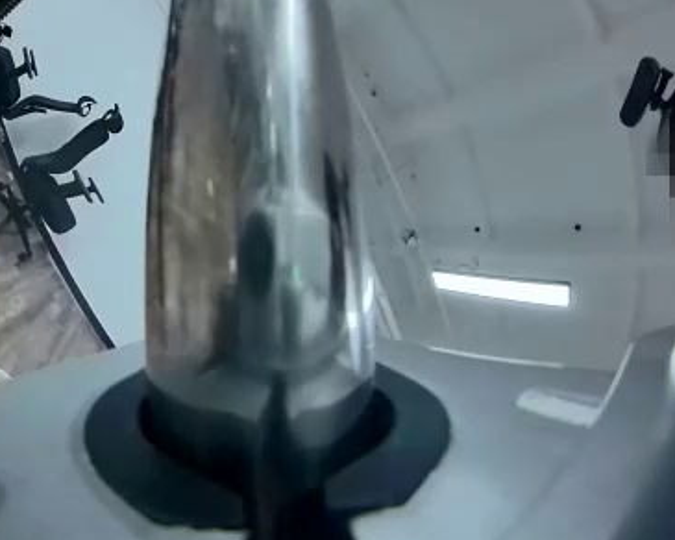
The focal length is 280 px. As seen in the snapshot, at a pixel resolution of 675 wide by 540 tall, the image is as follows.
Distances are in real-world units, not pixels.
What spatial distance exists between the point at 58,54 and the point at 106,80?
60.0cm

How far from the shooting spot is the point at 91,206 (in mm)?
1835

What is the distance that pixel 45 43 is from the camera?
108.2cm

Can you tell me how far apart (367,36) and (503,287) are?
271.4 centimetres

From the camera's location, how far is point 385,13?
6.817ft

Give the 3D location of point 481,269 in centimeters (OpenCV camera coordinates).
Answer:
(168.7, 4.8, 338.2)

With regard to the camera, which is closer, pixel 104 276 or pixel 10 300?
pixel 10 300

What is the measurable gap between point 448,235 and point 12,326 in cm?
406.6

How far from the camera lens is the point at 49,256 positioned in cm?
165.5

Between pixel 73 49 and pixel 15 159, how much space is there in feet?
4.171

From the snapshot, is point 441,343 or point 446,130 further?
point 441,343

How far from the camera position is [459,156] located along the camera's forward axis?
2.801m

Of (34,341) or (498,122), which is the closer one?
(34,341)

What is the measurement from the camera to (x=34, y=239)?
146.0 cm

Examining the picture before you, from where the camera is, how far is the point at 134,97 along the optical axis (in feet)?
6.030

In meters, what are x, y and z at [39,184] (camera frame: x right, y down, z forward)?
(-1.856, -0.424, 1.073)

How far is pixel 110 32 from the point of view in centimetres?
147.3

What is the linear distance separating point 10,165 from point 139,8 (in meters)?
2.190

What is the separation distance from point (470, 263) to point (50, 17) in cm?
536.5

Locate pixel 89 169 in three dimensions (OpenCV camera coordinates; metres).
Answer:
(-2.188, -0.795, 1.746)

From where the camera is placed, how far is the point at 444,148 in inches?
112.19
